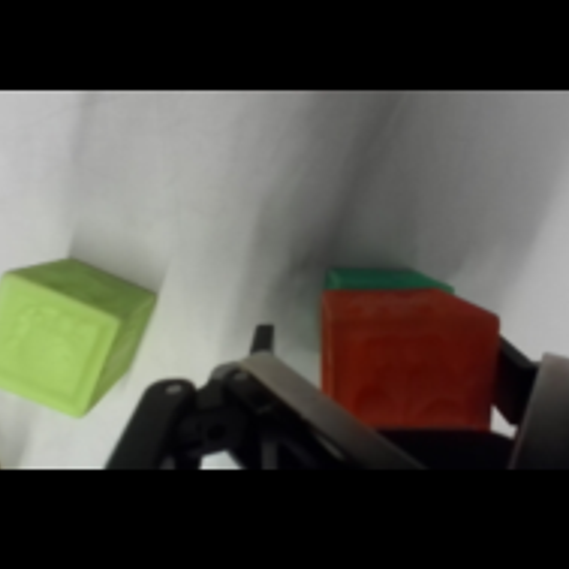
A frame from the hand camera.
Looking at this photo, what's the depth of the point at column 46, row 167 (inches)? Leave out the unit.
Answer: 8.1
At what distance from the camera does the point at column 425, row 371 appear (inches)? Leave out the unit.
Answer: 4.8
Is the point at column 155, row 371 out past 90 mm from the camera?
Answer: yes
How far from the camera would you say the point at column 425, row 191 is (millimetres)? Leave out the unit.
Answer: 206
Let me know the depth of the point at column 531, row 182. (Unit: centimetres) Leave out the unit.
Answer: 20.5
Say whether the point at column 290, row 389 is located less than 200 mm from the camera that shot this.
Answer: yes
